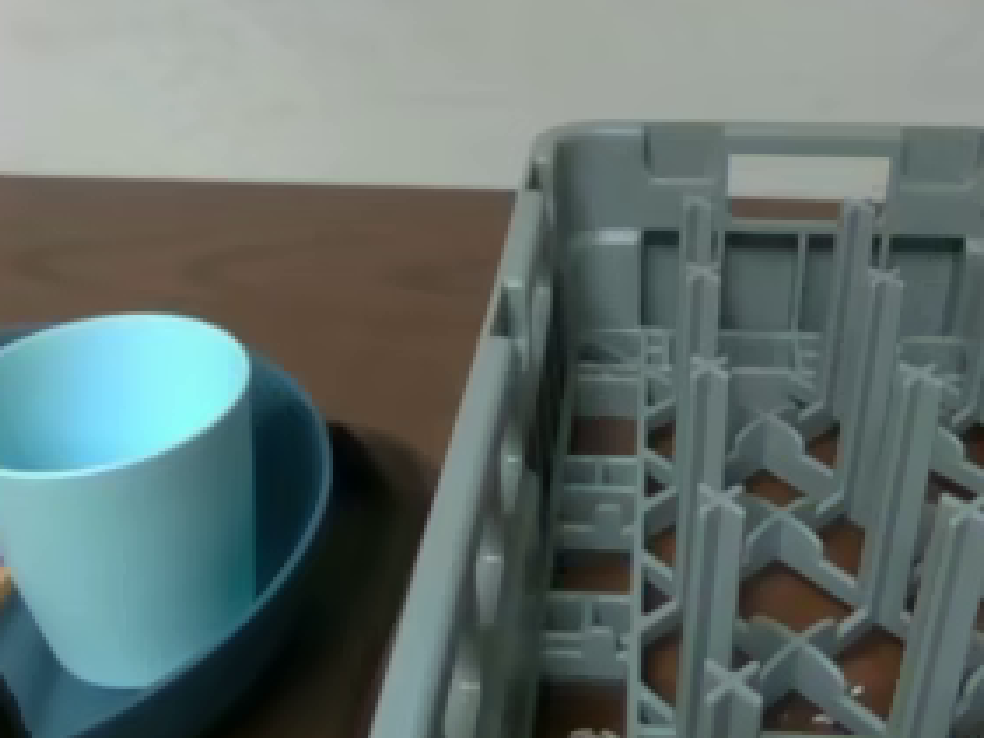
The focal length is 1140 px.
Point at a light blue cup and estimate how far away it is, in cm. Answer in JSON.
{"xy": [92, 424], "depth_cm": 31.6}
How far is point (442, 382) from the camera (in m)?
0.455
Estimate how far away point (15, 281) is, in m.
0.535
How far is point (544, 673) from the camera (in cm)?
31.5
